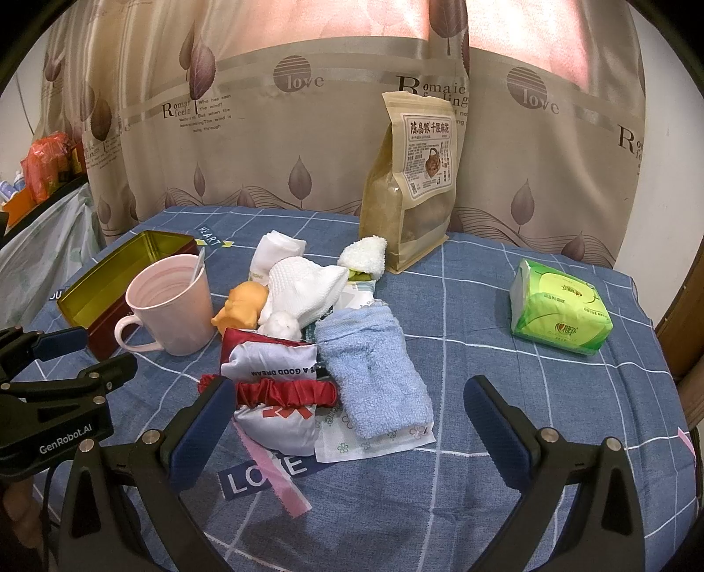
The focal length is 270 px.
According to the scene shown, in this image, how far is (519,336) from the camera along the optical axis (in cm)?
27.6

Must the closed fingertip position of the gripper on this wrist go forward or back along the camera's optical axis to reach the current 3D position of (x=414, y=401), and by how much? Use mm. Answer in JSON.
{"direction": "forward", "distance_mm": 49}

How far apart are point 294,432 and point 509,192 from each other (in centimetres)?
50.4

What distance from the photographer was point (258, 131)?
452mm

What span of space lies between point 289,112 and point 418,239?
0.344 metres

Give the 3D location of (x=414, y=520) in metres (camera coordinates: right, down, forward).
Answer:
(0.045, 0.157, 0.140)

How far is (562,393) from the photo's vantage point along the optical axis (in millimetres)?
216

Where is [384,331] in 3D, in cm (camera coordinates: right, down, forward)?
(2.7, 2.7, 21.7)

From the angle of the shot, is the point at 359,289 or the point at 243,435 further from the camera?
the point at 359,289

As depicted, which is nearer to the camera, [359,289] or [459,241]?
[359,289]

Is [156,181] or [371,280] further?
[156,181]

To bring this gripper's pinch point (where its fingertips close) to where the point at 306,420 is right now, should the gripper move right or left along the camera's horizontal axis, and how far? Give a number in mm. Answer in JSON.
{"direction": "left", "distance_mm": 33}

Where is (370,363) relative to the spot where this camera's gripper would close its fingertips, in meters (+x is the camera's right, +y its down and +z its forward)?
(0.015, 0.014, 0.078)

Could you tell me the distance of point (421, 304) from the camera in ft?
1.068

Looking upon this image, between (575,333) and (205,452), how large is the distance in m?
0.355

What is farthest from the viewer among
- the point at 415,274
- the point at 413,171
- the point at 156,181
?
the point at 156,181

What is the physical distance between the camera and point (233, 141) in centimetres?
47.2

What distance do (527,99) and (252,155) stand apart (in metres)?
0.546

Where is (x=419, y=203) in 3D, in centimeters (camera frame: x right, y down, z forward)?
(9.2, -12.7, 33.7)

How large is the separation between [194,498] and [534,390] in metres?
0.330

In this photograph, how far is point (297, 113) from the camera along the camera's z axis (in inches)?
16.39

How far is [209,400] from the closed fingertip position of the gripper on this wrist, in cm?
7.0

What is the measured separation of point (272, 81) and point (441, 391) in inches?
22.30

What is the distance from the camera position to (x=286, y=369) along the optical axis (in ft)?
0.623

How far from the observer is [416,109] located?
0.272 m

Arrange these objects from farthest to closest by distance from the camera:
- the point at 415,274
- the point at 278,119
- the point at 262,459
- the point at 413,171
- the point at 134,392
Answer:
1. the point at 278,119
2. the point at 415,274
3. the point at 413,171
4. the point at 134,392
5. the point at 262,459

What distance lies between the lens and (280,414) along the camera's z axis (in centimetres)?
18.5
